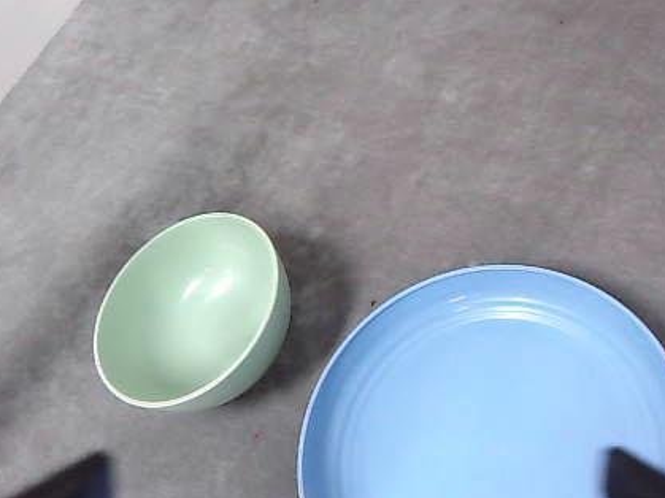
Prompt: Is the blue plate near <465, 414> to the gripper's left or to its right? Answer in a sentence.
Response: For alignment with the blue plate near <465, 414>, the direction of travel is right.

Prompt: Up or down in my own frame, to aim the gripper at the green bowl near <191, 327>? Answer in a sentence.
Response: In the gripper's own frame, pointing straight at the green bowl near <191, 327> requires the gripper to move down.

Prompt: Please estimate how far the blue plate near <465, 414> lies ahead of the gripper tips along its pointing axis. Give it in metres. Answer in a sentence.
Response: Depth-wise, along the approach, the blue plate near <465, 414> lies in front of the fingers by 0.236 m.

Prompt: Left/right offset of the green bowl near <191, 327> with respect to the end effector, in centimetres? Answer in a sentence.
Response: Seen from the wrist camera, the green bowl near <191, 327> is offset from the fingertips by 11.7 cm to the left.

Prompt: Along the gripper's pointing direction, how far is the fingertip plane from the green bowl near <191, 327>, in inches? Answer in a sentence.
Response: The remaining forward travel before the fingers are even with the green bowl near <191, 327> is 14.1 in.

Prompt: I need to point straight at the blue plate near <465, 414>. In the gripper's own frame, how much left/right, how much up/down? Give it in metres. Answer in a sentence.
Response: The sideways and vertical offset from the gripper's axis to the blue plate near <465, 414> is 0.059 m to the right and 0.127 m down.

